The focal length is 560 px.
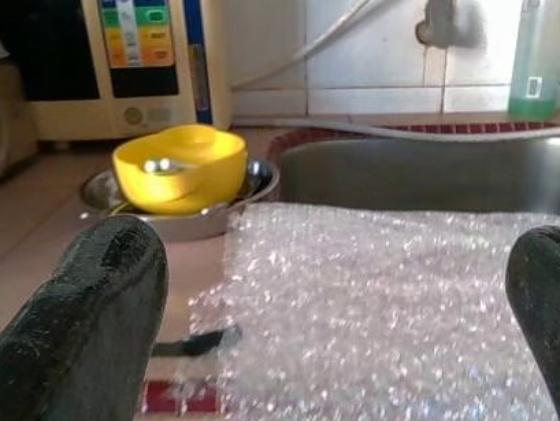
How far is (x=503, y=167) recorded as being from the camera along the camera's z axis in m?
0.709

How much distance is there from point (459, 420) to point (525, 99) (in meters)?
0.580

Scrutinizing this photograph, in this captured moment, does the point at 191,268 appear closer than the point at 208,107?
Yes

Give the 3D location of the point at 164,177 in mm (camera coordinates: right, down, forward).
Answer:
(-83, -24, 407)

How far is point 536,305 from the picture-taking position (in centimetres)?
9.2

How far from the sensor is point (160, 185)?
411 mm

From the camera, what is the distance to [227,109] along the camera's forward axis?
0.648m

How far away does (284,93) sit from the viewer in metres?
0.779

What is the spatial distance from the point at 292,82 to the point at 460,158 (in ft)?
0.827

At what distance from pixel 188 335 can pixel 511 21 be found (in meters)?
0.646

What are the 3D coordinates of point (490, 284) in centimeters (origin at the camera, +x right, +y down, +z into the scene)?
(12.1, 4.2, 30.8)

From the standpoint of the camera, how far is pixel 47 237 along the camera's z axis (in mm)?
449

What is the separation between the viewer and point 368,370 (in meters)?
0.268

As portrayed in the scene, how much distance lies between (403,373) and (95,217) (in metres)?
0.282

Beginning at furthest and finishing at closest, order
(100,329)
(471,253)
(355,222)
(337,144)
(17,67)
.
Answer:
(337,144) → (17,67) → (355,222) → (471,253) → (100,329)

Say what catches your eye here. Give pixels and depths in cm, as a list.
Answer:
- bubble wrap [440,327]: 28.4 cm

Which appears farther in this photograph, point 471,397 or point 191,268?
point 191,268

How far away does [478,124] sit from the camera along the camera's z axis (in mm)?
727
